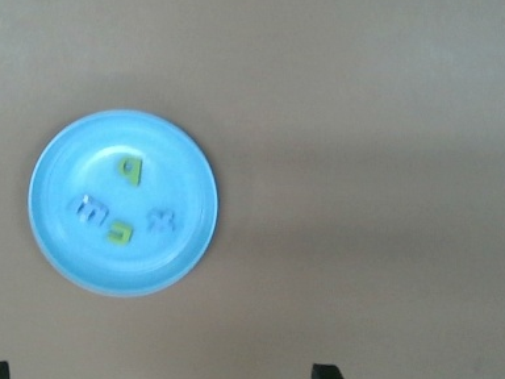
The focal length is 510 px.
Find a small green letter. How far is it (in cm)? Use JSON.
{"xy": [130, 165], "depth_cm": 55.2}
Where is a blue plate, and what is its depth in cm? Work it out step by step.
Location: (122, 202)
Edges: (29, 203), (217, 203)
Size in pixels = 217 − 29 = 188 px
True size ≈ 20.0 cm
Depth = focal length × true size ÷ size in pixels = 510 × 20.0 ÷ 188 = 54.3 cm
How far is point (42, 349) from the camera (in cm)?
59.7
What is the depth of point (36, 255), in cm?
57.3
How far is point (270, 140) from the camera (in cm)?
55.7
